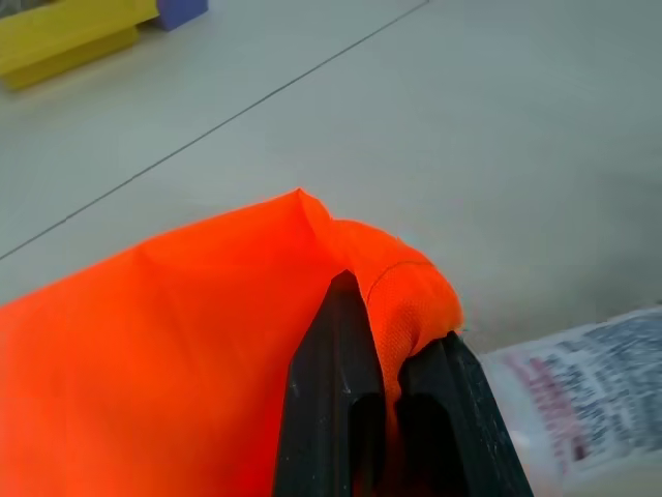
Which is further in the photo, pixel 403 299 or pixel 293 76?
pixel 293 76

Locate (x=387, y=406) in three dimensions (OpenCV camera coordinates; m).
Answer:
(0.009, 0.024, 0.064)

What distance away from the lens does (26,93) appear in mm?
306

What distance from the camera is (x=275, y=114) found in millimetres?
280

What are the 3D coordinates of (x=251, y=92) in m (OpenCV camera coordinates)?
(-0.057, -0.116, 0.300)

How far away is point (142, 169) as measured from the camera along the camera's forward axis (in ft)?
0.819

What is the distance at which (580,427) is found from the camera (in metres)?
0.093

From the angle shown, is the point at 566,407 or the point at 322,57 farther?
the point at 322,57

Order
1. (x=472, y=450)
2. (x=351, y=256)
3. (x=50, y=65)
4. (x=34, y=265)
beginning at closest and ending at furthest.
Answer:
(x=472, y=450)
(x=351, y=256)
(x=34, y=265)
(x=50, y=65)

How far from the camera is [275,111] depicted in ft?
0.924

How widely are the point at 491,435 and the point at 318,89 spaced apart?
0.281 metres

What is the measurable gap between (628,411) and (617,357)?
1.3 cm

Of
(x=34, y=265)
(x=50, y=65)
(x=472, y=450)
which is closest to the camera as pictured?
(x=472, y=450)

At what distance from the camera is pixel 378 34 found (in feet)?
1.130

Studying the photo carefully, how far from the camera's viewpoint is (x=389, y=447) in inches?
2.58

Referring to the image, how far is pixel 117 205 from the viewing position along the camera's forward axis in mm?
231

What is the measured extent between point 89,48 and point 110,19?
28 millimetres

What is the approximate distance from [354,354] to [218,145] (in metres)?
0.225

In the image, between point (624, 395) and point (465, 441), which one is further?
point (624, 395)

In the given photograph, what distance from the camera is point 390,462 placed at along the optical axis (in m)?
0.066

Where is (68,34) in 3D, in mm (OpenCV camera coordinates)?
(-190, -157, 295)

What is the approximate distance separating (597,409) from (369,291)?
6.7cm

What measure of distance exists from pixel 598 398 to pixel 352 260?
6.9 centimetres
